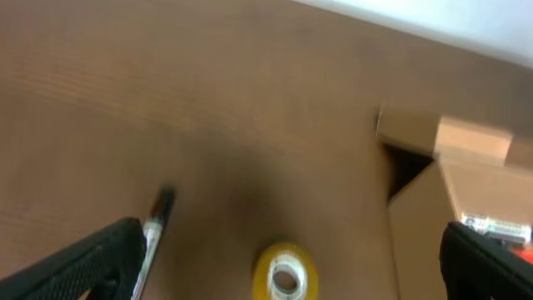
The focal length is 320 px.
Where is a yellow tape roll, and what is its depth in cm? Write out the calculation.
Position in the image: (285, 272)
Edges: (255, 271), (316, 271)
Size in the image = 316 - 255 = 61 px
Real size ≈ 5.3 cm
Distance from the camera = focal length * real size / size in the image = 320 * 5.3 / 61 = 27.8 cm
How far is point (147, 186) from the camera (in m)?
0.298
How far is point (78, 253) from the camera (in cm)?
7.0
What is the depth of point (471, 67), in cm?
56.9
